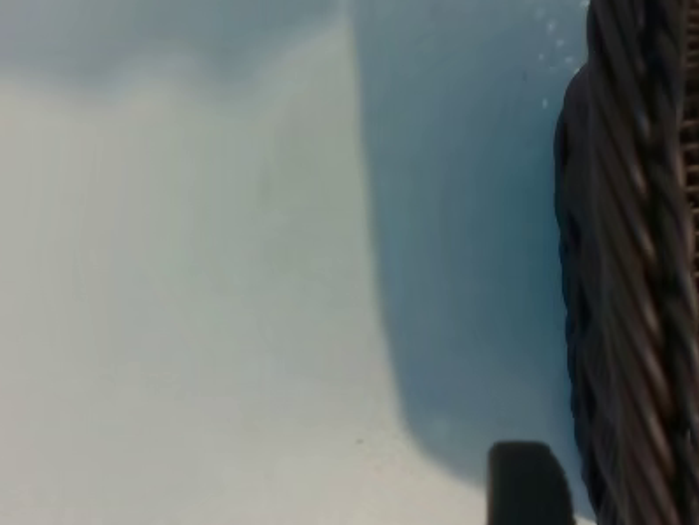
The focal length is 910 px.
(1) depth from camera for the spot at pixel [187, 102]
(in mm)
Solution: I'd say 313 millimetres.
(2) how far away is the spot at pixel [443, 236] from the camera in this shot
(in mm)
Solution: Roughly 336 millimetres.
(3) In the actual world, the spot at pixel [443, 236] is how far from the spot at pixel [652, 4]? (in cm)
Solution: Around 12.3 centimetres.
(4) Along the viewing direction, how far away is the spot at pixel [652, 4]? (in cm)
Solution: About 23.8 centimetres.
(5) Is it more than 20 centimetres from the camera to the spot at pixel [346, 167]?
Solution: yep
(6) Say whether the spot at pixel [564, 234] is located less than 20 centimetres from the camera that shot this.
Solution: nope
